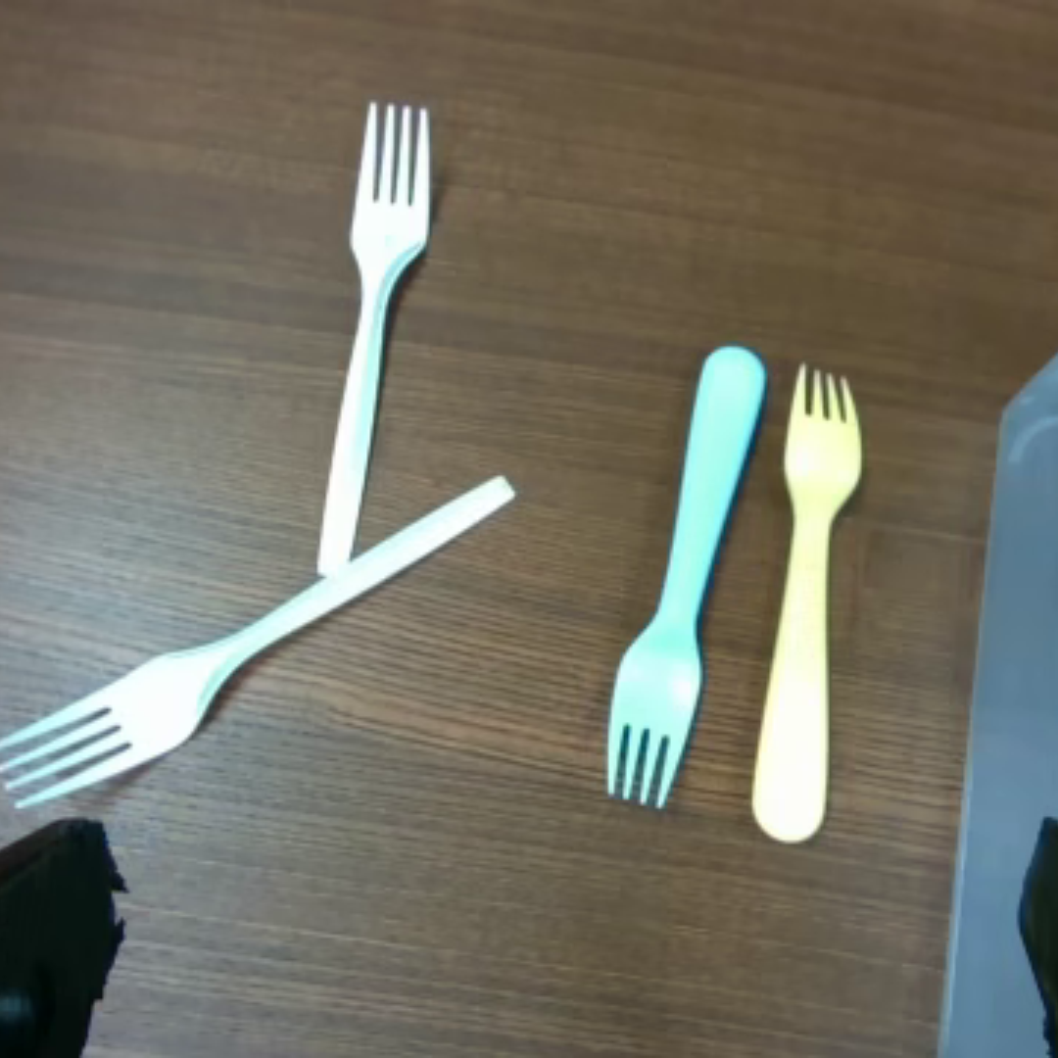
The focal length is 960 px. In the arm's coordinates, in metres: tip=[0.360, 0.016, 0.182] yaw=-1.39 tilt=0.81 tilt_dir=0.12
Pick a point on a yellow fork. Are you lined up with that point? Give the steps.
Yellow fork: pixel (824, 424)
Going straight down, the gripper lands at: (524, 875)
Gap right in the picture ≈ 0.098 m
Gap up in the picture ≈ 0.145 m
Picture right, in the arm's axes = (cos(yaw), sin(yaw)) = (cos(-1.39), sin(-1.39)) = (0.180, -0.984)
Picture up, in the arm's axes = (-sin(yaw), cos(yaw)) = (0.984, 0.180)
Move = gap right × picture right + gap up × picture up = 0.098 × (0.180, -0.984) + 0.145 × (0.984, 0.180) = (0.160, -0.070) m
Goal = tip + move = (0.360, 0.016) + (0.160, -0.070) = (0.520, -0.054) m
Distance to move = √(0.160² + (-0.070)²) = 0.175 m
Lined up (within 0.02 m)? 0.175 ≥ 0.02, so no
